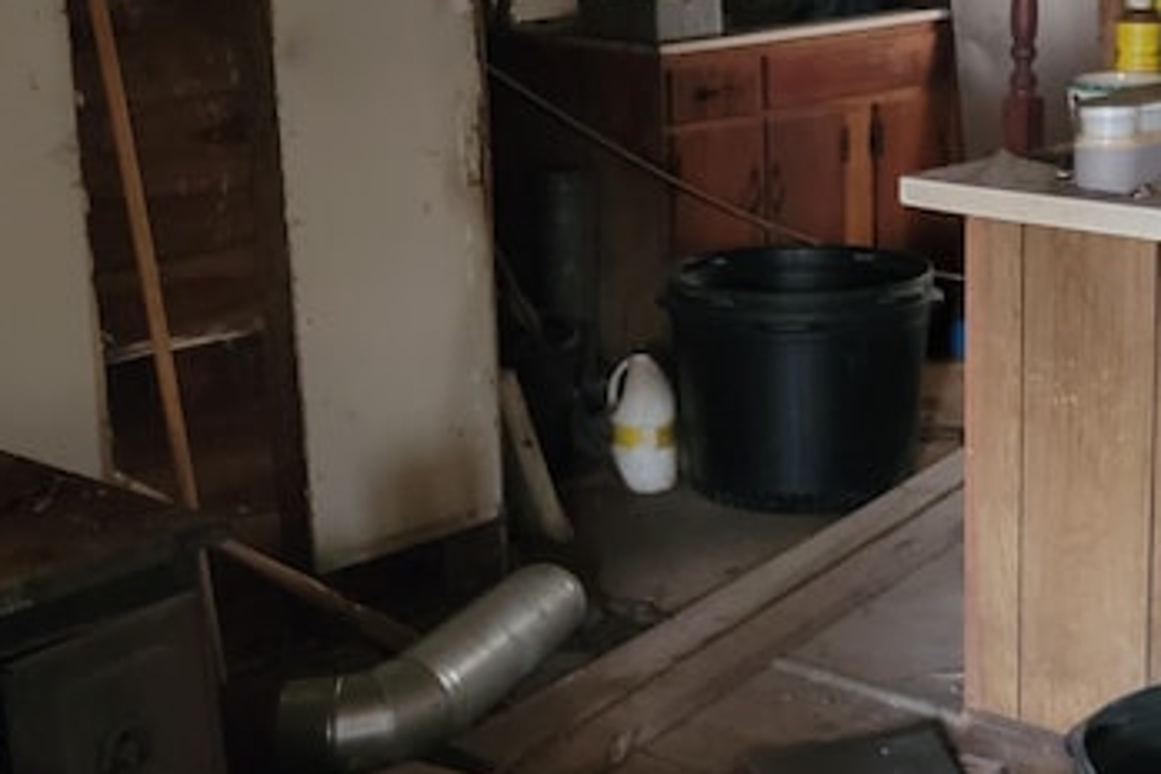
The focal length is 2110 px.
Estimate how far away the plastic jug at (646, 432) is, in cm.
441.0
